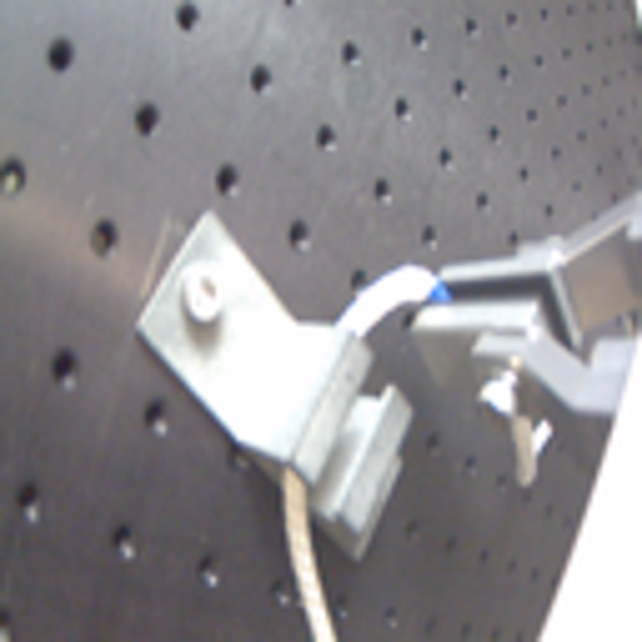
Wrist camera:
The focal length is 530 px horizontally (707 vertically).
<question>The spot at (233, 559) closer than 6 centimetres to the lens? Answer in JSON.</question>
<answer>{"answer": false}</answer>
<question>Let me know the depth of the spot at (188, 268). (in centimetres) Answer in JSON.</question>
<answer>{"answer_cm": 12.5}</answer>
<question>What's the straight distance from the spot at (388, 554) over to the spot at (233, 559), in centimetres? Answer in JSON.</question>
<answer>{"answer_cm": 5.9}</answer>
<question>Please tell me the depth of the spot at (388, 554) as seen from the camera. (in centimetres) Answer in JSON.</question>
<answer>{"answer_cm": 17.1}</answer>
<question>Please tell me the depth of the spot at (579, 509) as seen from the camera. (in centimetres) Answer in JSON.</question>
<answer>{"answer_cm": 26.1}</answer>
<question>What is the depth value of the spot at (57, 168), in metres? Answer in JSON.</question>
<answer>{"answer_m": 0.108}</answer>
